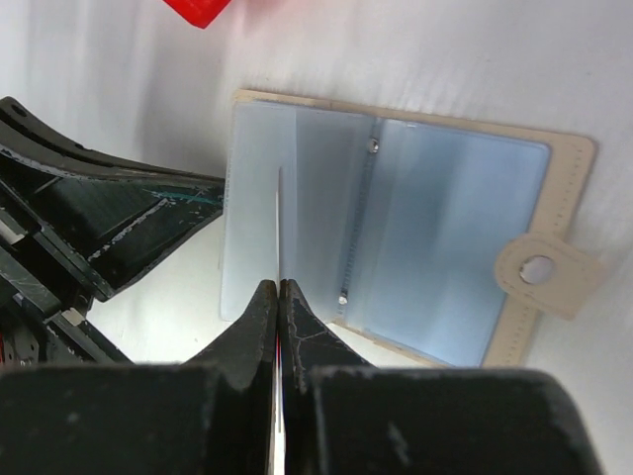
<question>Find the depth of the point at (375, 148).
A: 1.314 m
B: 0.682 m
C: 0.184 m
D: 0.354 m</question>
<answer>C: 0.184 m</answer>
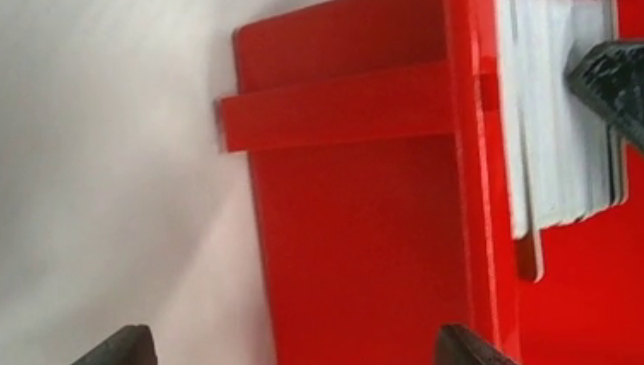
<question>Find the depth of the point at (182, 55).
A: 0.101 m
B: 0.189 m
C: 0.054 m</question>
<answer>B: 0.189 m</answer>
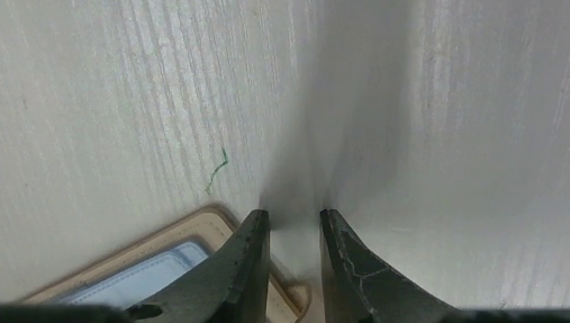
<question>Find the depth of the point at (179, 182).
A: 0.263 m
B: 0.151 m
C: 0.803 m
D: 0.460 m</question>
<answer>B: 0.151 m</answer>
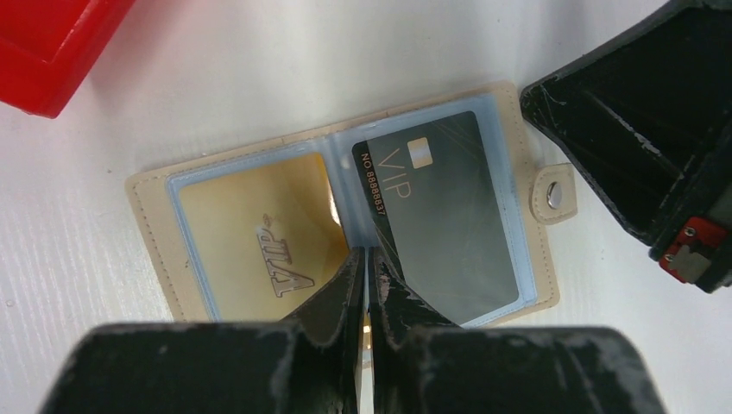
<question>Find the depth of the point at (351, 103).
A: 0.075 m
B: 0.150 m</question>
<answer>B: 0.150 m</answer>
